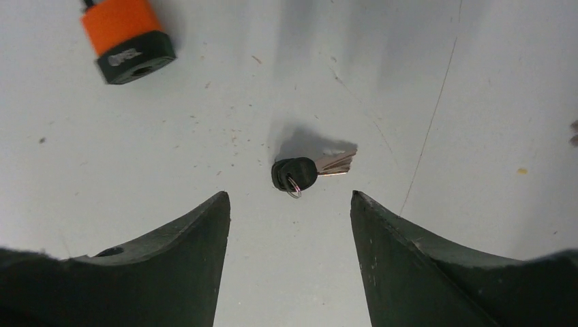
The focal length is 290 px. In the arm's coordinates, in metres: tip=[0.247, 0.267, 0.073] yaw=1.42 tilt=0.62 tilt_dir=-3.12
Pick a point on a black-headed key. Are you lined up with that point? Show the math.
Black-headed key: pixel (303, 172)
Spot straight below the gripper: (298, 173)
Gap right in the image ≈ 0.003 m
Gap up in the image ≈ 0.000 m
Image right, in the arm's axes = (cos(yaw), sin(yaw)) = (cos(1.42), sin(1.42)) = (0.150, 0.989)
Image up, in the arm's axes = (-sin(yaw), cos(yaw)) = (-0.989, 0.150)
Move = gap right × image right + gap up × image up = 0.003 × (0.150, 0.989) + 0.000 × (-0.989, 0.150) = (0.000, 0.003) m
Target = tip + move = (0.247, 0.267) + (0.000, 0.003) = (0.247, 0.270) m
Distance to move = √(0.000² + 0.003²) = 0.003 m
Lined up (within 0.02 m)? 0.003 < 0.02, so yes
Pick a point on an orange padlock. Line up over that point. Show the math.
Orange padlock: pixel (127, 37)
Spot straight below the gripper: (298, 173)
Gap right in the image ≈ -0.099 m
Gap up in the image ≈ 0.082 m
Image right, in the arm's axes = (cos(yaw), sin(yaw)) = (cos(1.42), sin(1.42)) = (0.150, 0.989)
Image up, in the arm's axes = (-sin(yaw), cos(yaw)) = (-0.989, 0.150)
Move = gap right × image right + gap up × image up = -0.099 × (0.150, 0.989) + 0.082 × (-0.989, 0.150) = (-0.096, -0.086) m
Target = tip + move = (0.247, 0.267) + (-0.096, -0.086) = (0.151, 0.181) m
Distance to move = √((-0.096)² + (-0.086)²) = 0.129 m
Lined up before moving (within 0.02 m)? 0.129 ≥ 0.02, so no
